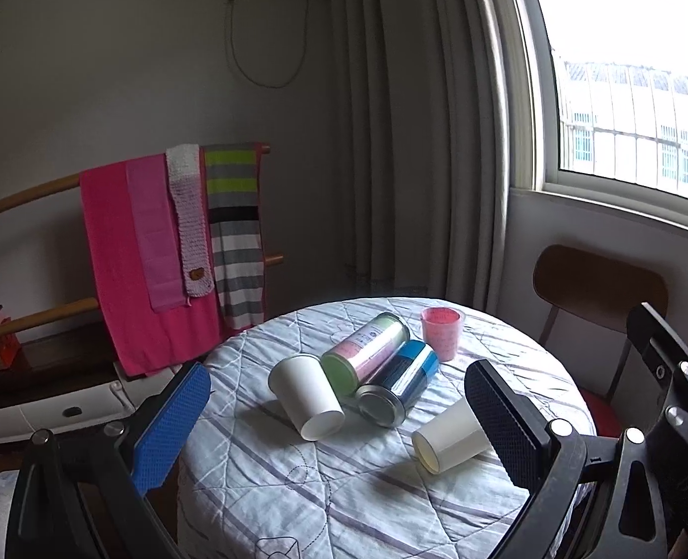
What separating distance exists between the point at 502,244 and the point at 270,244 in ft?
3.616

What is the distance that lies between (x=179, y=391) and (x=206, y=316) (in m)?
1.146

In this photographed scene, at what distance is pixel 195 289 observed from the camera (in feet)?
3.454

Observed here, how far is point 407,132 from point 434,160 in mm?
204

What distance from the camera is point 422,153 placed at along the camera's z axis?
3.569 ft

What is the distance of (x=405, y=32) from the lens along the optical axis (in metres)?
0.924

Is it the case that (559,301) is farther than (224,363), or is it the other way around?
(559,301)

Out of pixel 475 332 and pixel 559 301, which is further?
pixel 559 301

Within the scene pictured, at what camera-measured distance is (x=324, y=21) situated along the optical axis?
1.339 meters

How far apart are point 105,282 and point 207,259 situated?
41.4 cm

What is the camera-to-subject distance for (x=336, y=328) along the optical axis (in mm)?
558

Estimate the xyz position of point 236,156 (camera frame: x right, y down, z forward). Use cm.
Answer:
(-41.2, -47.2, 106.4)

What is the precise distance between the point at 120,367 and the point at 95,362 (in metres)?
0.148

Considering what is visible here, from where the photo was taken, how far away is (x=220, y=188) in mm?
1052

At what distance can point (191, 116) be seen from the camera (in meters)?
1.149

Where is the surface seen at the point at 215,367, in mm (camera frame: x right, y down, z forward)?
(-203, 140, 444)

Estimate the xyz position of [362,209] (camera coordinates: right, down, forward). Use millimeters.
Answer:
(85, -325, 1397)

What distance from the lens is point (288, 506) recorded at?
0.748 ft

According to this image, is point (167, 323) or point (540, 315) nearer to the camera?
point (540, 315)

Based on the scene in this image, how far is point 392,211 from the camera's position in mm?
1311

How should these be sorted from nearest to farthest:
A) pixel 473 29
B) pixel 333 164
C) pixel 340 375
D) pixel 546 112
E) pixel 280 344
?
pixel 340 375
pixel 280 344
pixel 473 29
pixel 546 112
pixel 333 164

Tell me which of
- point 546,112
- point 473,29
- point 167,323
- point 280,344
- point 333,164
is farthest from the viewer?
point 333,164

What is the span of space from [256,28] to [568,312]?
1.844 m
